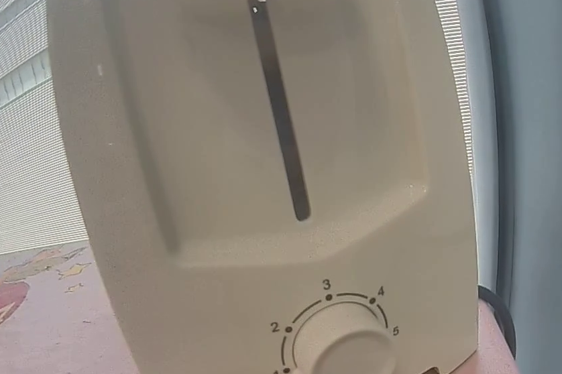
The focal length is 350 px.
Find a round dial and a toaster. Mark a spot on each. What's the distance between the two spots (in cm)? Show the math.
Round dial: at (343, 353), depth ≈ 9.2 cm
Toaster: at (254, 78), depth ≈ 8.0 cm
Gap in the image plane ≈ 7.5 cm
Depth gap = 9.2 - 8.0 = 1.2 cm
Distance = √(gap in the image plane² + depth gap²) = √(7.5² + 1.2²) = 7.6 cm
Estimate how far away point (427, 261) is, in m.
0.106
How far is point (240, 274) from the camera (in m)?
0.093
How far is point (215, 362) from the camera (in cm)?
9.8
